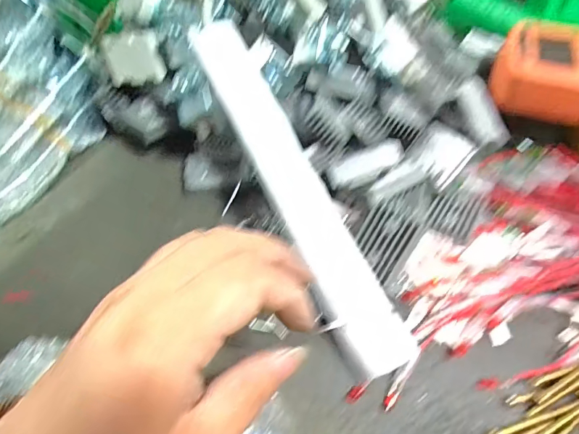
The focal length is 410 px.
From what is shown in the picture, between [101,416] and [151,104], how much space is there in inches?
9.39

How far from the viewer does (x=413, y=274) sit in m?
0.258

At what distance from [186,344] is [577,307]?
0.775ft

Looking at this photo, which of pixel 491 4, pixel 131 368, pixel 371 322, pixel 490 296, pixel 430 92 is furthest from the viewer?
pixel 491 4

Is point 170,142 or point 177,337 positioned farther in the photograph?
point 170,142

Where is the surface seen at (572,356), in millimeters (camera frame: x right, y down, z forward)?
(156, 77, 228)

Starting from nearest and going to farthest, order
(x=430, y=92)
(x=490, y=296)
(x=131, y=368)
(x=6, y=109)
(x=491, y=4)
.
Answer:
(x=131, y=368)
(x=490, y=296)
(x=6, y=109)
(x=430, y=92)
(x=491, y=4)

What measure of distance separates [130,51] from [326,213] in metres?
0.180

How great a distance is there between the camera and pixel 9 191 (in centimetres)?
27.9

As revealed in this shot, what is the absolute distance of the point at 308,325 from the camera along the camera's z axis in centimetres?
16.7

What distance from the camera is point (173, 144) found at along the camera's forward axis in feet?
1.100

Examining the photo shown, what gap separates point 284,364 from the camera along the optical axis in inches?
6.95

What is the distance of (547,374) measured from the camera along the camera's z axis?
0.224m

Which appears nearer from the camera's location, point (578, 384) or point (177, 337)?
point (177, 337)

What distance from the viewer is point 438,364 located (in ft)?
0.757

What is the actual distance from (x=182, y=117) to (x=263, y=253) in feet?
0.497

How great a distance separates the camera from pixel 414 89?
30.9 centimetres

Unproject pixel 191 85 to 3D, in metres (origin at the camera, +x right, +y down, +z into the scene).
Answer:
(-0.064, -0.086, 0.270)

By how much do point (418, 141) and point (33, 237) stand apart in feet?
0.890

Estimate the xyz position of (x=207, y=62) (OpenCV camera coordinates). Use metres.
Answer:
(-0.052, -0.098, 0.263)

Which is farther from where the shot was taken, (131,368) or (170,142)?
(170,142)

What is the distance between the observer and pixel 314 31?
0.287m

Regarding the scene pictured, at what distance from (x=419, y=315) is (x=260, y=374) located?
116 mm
